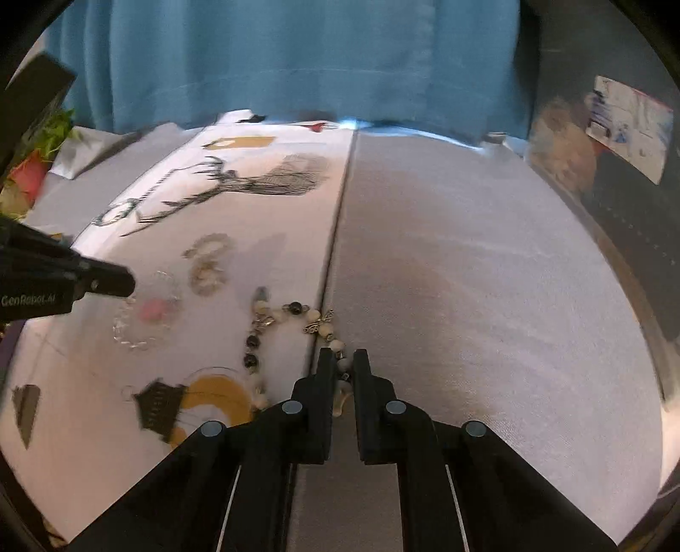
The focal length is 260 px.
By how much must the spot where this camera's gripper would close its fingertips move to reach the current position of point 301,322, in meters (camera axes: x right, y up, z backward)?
(-0.024, 0.016, -0.018)

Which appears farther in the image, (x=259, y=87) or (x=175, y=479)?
(x=259, y=87)

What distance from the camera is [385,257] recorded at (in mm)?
187

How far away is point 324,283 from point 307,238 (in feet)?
0.15

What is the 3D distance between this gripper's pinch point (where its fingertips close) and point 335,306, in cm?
3.7

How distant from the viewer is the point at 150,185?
265 millimetres

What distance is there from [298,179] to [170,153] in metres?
0.30

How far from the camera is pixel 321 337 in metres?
0.14

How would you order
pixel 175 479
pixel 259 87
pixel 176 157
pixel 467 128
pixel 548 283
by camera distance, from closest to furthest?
pixel 175 479, pixel 548 283, pixel 176 157, pixel 259 87, pixel 467 128

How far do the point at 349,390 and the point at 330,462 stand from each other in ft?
0.12

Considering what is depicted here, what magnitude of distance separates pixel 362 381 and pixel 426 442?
38mm

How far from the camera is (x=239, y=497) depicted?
0.135 feet

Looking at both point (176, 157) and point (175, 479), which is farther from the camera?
point (176, 157)

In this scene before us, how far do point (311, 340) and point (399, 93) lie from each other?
1.382 ft

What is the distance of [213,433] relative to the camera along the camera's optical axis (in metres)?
0.06

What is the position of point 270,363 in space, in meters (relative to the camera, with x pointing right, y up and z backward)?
(-0.037, -0.040, -0.129)

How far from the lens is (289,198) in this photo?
0.23 meters

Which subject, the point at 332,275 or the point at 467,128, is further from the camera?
the point at 467,128

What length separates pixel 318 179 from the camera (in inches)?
10.36

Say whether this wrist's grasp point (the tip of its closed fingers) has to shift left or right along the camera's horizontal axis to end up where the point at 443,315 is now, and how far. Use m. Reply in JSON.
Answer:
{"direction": "right", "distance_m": 0.063}

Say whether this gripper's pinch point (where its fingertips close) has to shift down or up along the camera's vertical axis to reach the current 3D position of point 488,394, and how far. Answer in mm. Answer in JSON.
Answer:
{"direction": "down", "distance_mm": 24}

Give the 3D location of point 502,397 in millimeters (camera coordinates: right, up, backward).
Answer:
(92, -63, -119)

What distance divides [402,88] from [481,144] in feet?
0.69

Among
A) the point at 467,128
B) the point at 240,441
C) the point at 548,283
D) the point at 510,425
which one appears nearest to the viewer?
the point at 240,441

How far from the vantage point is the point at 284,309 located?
15.2 centimetres

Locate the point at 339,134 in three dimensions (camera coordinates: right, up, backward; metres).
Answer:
(-0.003, 0.257, -0.388)

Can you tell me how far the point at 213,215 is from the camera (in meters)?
0.21
